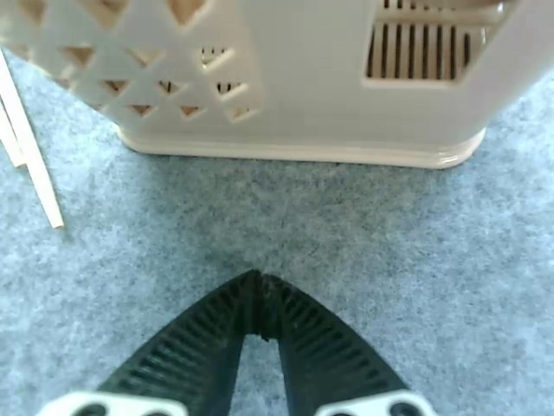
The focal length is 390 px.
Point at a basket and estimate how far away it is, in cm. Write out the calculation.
Pixel: (303, 78)
Edges: (57, 84), (532, 84)
Apparent size = 532 - 57 = 475 px
True size ~ 12.4 cm
Depth = focal length * true size / apparent size = 390 * 12.4 / 475 = 10.2 cm
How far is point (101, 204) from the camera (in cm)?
15.5
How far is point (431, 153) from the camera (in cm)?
13.9
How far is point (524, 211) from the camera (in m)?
0.140
